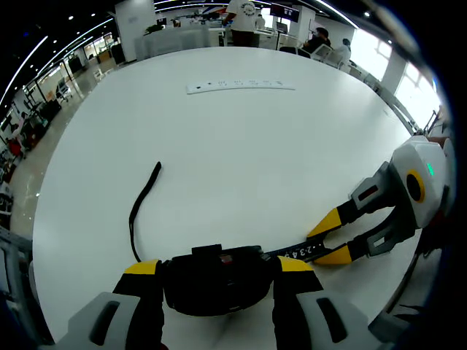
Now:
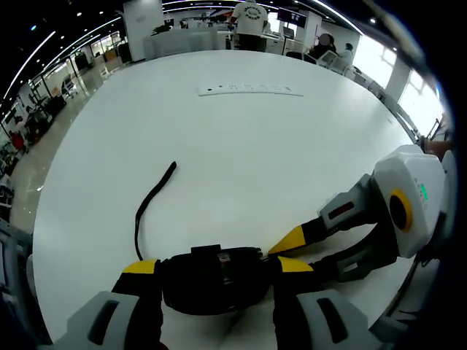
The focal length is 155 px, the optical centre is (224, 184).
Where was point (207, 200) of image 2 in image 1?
[199, 199]
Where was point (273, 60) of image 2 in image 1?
[267, 55]
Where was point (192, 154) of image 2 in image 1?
[183, 154]
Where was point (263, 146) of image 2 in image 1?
[254, 143]
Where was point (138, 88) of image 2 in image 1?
[130, 89]
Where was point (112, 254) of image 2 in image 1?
[108, 256]
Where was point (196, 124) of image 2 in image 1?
[187, 123]
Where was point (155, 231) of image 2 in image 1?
[149, 232]
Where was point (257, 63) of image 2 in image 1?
[249, 59]
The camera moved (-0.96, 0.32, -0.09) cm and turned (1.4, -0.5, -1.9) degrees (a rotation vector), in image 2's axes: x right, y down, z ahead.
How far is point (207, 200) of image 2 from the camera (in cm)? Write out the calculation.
Match in image 1: (199, 199)
Lens distortion: small
Without the rotation = (199, 199) rotated by (-1.4, 0.5, 1.9) degrees = (200, 202)
Parallax in x = 200 - 207 = -7 px, too small to triangulate
Estimated depth ≈ 18.8 cm
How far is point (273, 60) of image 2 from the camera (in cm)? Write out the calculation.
Match in image 1: (267, 55)
Lens distortion: too large to triangulate
Estimated depth ≈ 53.2 cm
